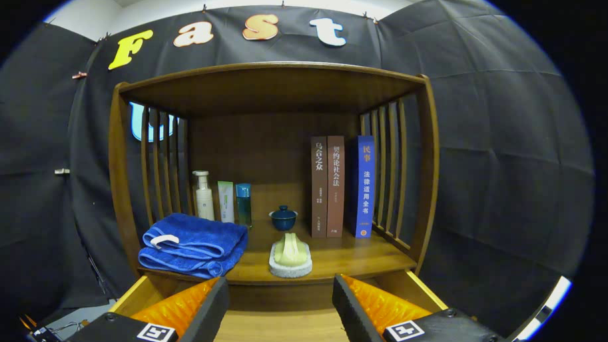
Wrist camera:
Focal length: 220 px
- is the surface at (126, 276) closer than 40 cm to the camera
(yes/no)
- no
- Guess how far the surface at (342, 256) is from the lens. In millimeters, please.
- Roughly 395 mm from the viewpoint.
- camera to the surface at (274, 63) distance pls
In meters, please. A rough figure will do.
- Close to 0.29 m.
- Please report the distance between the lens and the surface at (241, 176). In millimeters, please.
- The depth is 633 mm.
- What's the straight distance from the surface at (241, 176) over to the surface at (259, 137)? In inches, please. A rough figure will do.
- About 6 in, straight-line.
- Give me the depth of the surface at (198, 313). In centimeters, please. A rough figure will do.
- 8 cm.
